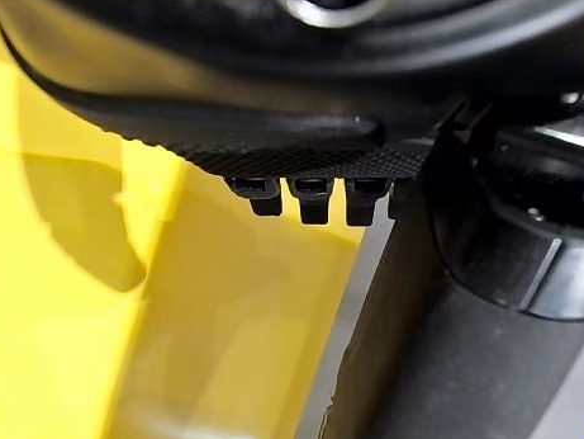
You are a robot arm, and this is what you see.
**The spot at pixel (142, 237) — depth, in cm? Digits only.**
20.7

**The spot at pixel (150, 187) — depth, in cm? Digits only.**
20.1

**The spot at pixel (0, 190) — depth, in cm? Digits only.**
15.4

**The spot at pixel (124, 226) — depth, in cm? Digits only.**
19.8

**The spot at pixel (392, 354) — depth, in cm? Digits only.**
6.0

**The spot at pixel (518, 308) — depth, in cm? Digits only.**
4.8

